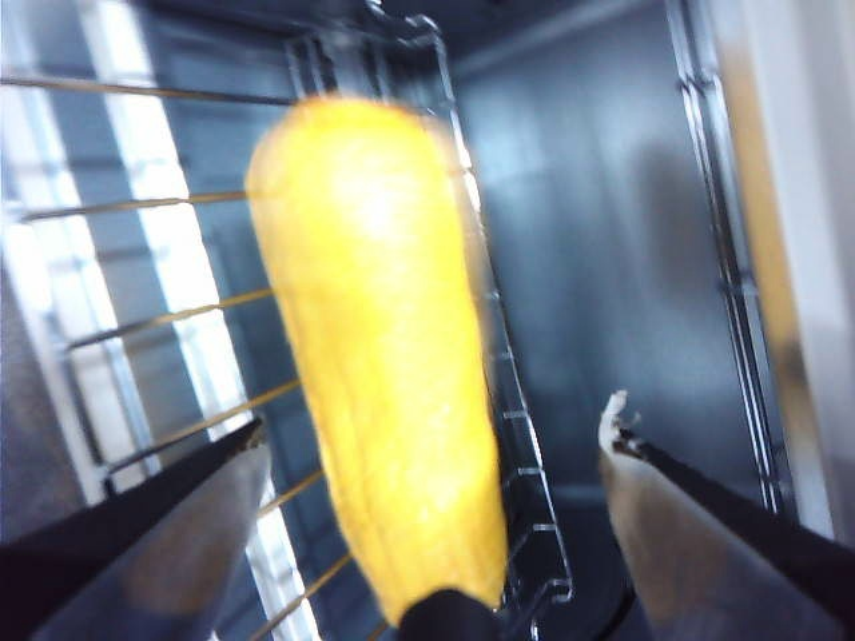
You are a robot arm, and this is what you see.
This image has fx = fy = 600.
side offset from the jaws to the rack at (505, 387):
3.3 cm right
the rack at (505, 387) forward separation from fingertips along the gripper's pointing direction:
14.6 cm
